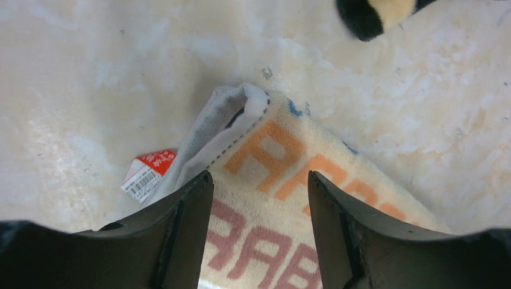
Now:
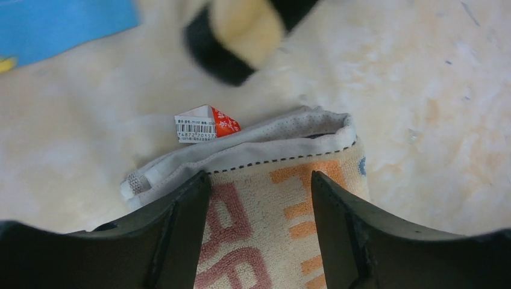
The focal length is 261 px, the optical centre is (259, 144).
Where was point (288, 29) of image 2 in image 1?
[417, 7]
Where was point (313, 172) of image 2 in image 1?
moved
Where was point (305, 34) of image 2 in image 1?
[419, 18]
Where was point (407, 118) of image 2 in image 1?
[461, 118]
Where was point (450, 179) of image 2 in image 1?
[470, 180]
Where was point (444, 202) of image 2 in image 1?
[459, 198]
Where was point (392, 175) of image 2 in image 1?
[434, 161]
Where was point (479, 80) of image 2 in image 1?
out of view
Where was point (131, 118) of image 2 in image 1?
[273, 36]
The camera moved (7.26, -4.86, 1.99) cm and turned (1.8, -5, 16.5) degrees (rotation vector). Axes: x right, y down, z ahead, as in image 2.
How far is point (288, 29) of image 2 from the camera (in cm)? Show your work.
Same point in image 1: (417, 7)
Lens distortion: small
Corrected for the turn = (417, 7) rotated by (-1.8, 5, -16.5) degrees = (399, -33)
Shift in x = 399 - 288 = 111 px
Pixels from centre = 399 - 259 = 140 px
Depth = (focal length * move right - pixels from centre * move ahead) / shift = (261 * 7.26 - 140 * 1.99) / 111 = (1894.86 - 278.6) / 111 = 1616.26 / 111 = 14.6 cm
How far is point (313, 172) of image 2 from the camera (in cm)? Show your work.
Same point in image 1: it moved, so can't triangulate
Depth ~ 14.7 cm
